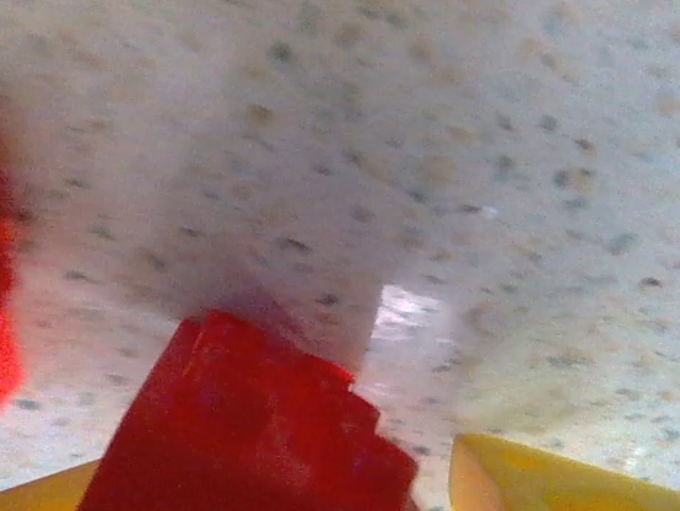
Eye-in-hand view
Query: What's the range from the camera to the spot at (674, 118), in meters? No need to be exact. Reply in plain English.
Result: That's 0.07 m.
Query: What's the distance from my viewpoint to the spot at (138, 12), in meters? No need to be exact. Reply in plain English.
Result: Somewhere near 0.07 m.
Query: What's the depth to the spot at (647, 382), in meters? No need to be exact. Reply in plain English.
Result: Maybe 0.09 m.
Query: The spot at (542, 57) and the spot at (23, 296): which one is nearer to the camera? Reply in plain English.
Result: The spot at (542, 57), by the look of it.
